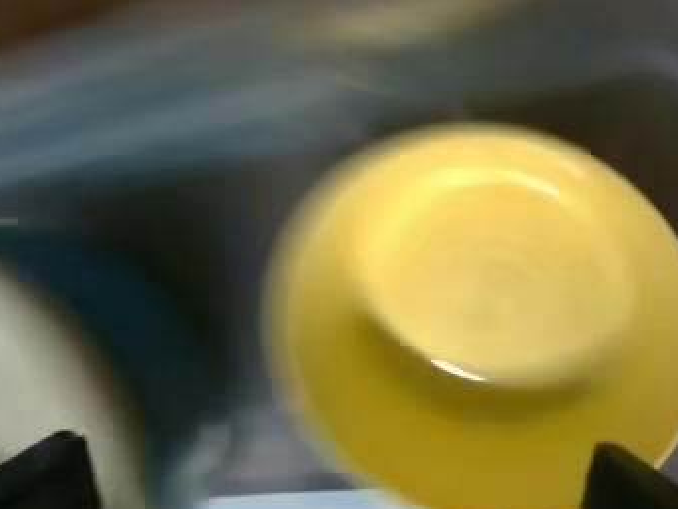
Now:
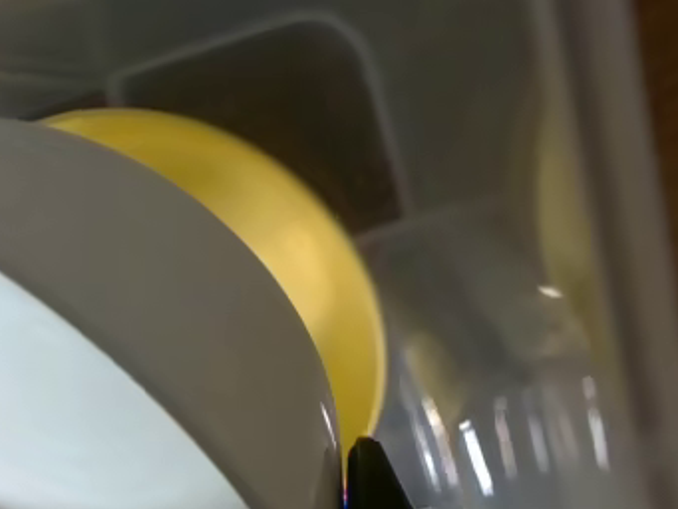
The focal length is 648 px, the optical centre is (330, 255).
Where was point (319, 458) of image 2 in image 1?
on the gripper
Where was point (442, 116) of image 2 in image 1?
out of view
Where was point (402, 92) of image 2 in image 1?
out of view
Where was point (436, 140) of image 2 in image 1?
out of view
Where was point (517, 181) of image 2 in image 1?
out of view
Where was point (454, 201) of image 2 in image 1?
out of view
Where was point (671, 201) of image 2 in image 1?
out of view
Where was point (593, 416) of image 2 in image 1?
out of view
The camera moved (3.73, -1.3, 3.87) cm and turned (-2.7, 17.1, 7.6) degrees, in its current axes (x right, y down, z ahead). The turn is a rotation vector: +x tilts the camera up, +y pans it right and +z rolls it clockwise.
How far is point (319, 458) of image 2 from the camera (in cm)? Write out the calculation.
Same point in image 1: it moves with the camera, so can't triangulate
Depth by eye ≈ 8.1 cm
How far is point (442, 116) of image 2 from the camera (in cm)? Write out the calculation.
Same point in image 1: out of view, so can't triangulate
Depth by eye ≈ 19.4 cm
